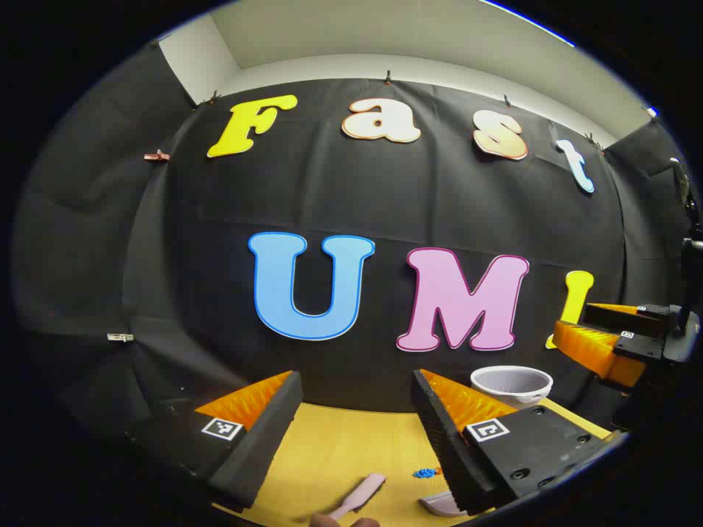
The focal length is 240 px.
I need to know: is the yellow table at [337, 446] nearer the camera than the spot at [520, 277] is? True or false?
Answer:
True
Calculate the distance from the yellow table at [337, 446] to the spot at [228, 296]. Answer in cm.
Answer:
Best guess: 56.7 cm.
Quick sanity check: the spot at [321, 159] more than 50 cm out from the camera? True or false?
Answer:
True
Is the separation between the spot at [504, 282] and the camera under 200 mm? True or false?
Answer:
False
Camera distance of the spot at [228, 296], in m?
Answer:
It's roughly 0.585 m from the lens.
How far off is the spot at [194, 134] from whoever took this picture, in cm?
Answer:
That's 61.8 cm.
